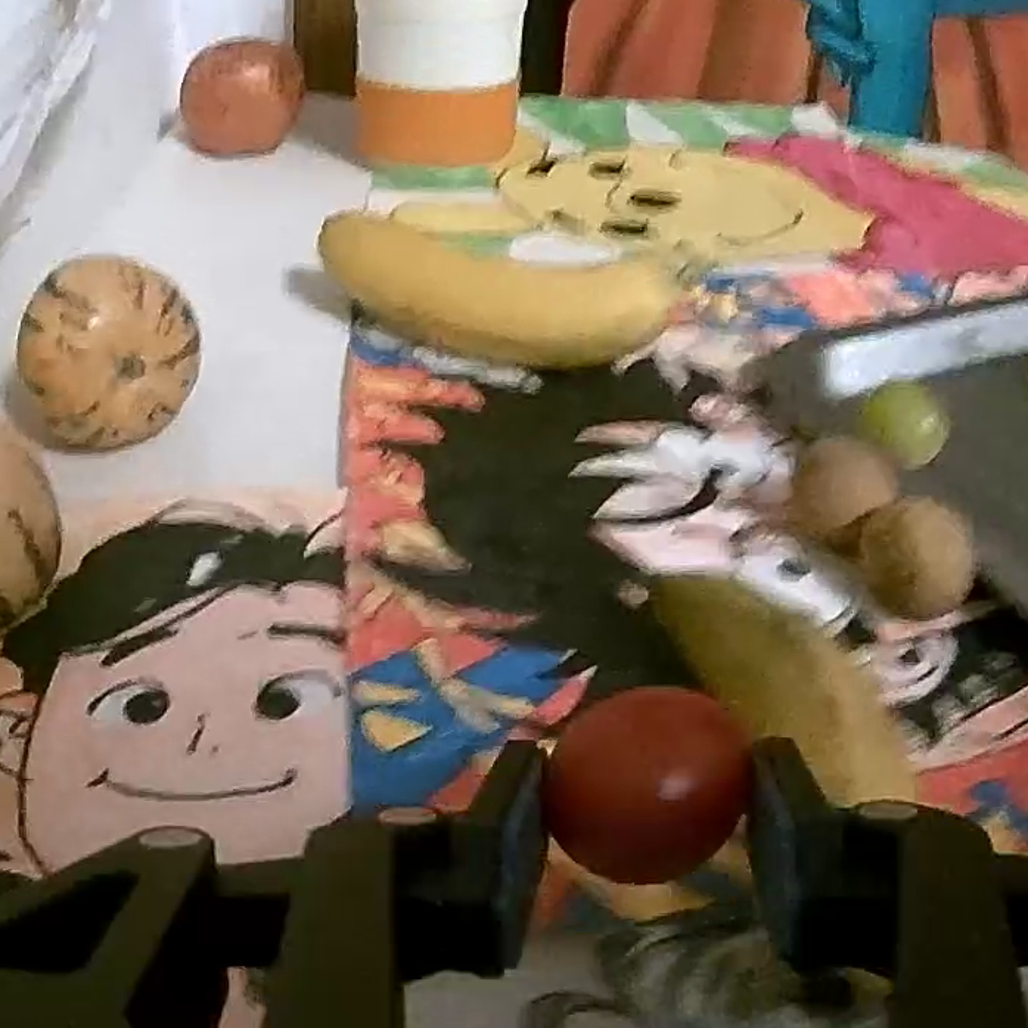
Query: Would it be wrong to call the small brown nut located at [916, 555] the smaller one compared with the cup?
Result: No
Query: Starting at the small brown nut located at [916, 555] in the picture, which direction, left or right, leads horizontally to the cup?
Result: Left
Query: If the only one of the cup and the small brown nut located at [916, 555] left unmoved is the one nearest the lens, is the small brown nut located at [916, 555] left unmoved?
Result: Yes
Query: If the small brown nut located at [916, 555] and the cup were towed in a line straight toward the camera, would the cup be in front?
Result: No
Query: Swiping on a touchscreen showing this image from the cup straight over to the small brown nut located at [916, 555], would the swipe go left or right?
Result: Right
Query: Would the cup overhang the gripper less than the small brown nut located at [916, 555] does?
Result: No
